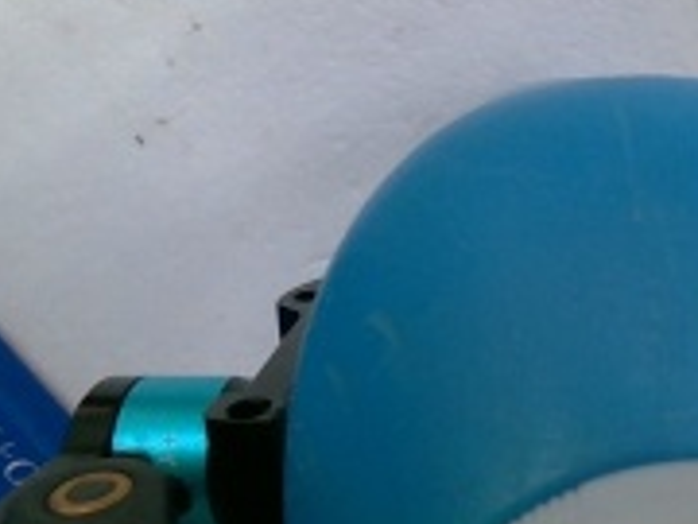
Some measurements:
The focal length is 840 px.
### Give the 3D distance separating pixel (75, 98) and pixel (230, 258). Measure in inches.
2.1 in

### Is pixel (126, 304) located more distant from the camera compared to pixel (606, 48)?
yes

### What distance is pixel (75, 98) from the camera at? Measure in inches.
9.1 in

